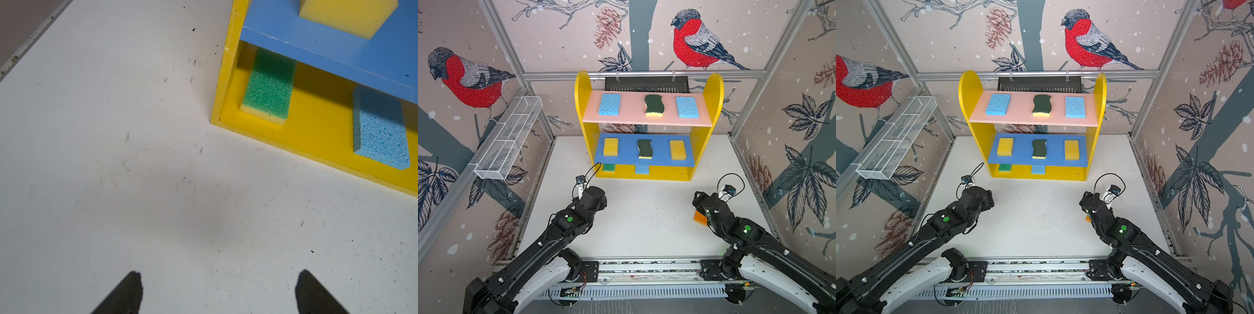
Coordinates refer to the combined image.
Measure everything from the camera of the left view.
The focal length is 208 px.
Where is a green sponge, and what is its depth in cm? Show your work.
Pixel: (270, 89)
Edges: (248, 79), (292, 92)
Apparent size = √((292 − 248)² + (92 − 79)²) = 46 px
Physical size ≈ 6.6 cm
Depth = focal length × physical size ÷ apparent size = 208 × 6.6 ÷ 46 = 29.8 cm
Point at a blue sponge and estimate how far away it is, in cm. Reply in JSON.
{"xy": [378, 127], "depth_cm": 31.4}
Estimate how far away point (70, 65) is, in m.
0.309
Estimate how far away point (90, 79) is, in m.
0.304
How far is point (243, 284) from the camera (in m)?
0.229
